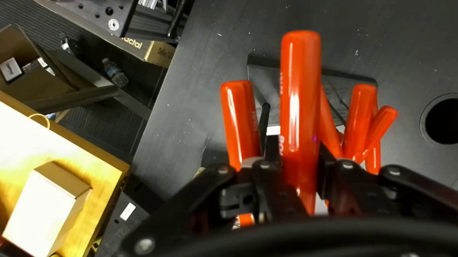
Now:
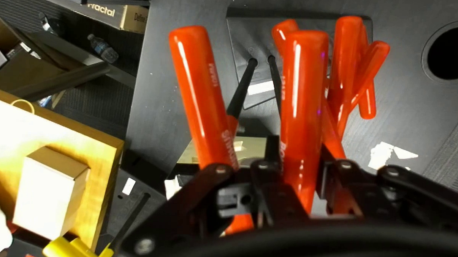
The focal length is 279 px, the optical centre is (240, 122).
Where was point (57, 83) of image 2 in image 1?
[66, 100]
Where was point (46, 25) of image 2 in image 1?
[65, 44]
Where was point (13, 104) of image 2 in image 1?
[31, 117]
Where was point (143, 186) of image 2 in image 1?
[142, 213]
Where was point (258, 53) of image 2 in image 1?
[272, 99]
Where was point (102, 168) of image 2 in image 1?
[103, 190]
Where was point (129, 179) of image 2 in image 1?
[129, 204]
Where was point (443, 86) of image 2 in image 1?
[439, 149]
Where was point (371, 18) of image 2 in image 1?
[376, 81]
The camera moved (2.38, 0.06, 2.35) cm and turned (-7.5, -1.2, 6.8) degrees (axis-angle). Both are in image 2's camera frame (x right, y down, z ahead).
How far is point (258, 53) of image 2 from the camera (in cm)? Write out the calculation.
In image 1: (272, 99)
Lens distortion: small
Corrected for the turn = (272, 99) rotated by (7.5, 1.2, -6.8) degrees = (273, 57)
Disparity in x = 273 - 258 = 15 px
Pixels from centre = 273 - 240 = 33 px
Depth = (focal length × move right - pixels from centre × move ahead) / disparity = (279 × 2.38 - 33 × 2.35) / 15 = (664.02 - 77.55) / 15 = 586.47 / 15 = 39.1 cm
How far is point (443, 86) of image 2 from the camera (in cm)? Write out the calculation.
In image 1: (439, 149)
Lens distortion: small
Corrected for the turn = (439, 149) rotated by (7.5, 1.2, -6.8) degrees = (448, 88)
Disparity in x = 448 - 443 = 5 px, too small to triangulate
Estimated depth ≈ 41.3 cm
